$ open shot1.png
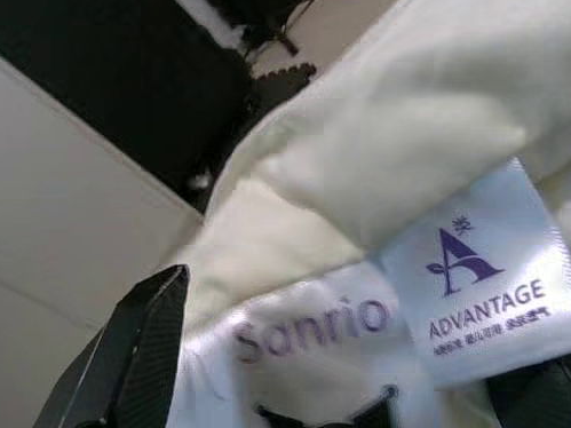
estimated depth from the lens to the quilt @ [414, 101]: 9 centimeters
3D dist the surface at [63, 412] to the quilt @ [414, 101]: 8 centimeters
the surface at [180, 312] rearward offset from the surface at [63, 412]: 4 centimeters
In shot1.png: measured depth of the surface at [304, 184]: 12 centimeters
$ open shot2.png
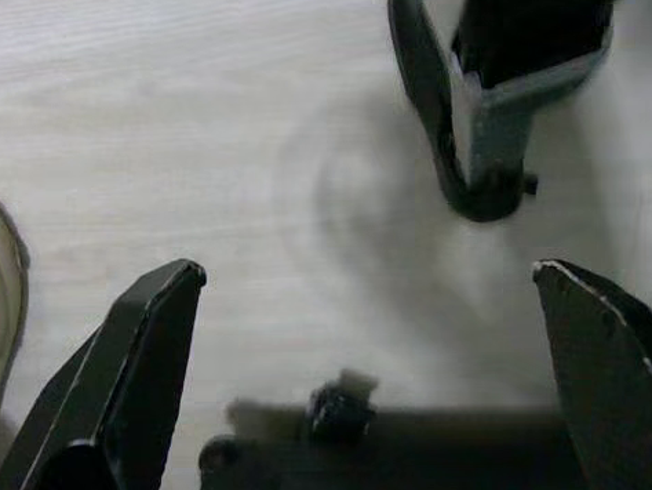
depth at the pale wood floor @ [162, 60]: 40 centimeters
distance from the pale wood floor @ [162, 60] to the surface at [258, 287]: 19 centimeters
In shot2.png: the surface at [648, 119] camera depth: 42 centimeters
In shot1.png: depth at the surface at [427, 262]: 9 centimeters
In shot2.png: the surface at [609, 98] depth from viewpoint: 42 centimeters
